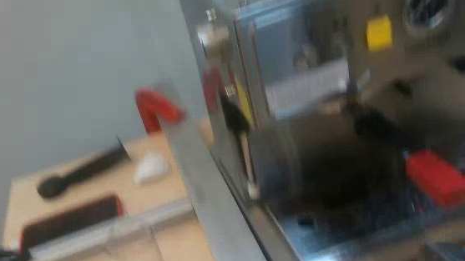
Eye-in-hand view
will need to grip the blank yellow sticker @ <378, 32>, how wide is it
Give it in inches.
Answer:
about 0.9in
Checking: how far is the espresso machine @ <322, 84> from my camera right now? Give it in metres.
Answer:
about 0.406m
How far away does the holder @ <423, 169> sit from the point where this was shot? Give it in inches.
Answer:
about 14.8in
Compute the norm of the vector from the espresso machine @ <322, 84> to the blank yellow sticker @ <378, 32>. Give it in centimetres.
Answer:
about 5.6cm
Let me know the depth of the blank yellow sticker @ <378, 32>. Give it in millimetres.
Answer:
about 391mm
